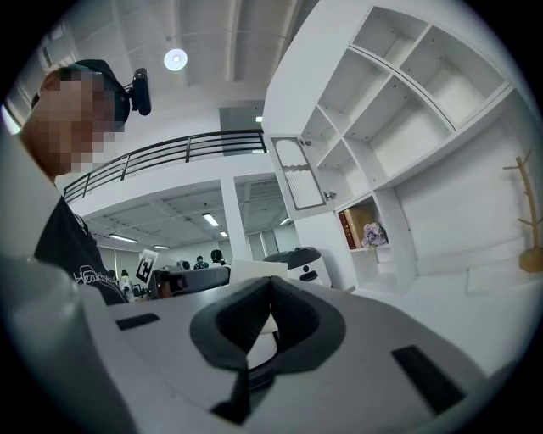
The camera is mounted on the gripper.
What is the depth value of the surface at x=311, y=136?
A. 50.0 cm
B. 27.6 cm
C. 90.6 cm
C
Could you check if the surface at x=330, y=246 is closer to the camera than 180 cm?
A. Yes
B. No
A
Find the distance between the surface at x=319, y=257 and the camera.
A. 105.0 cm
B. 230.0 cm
A
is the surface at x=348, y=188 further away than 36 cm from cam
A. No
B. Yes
B
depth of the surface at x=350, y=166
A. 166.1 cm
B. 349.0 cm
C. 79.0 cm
C
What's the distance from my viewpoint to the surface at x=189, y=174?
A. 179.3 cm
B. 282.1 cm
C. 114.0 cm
A
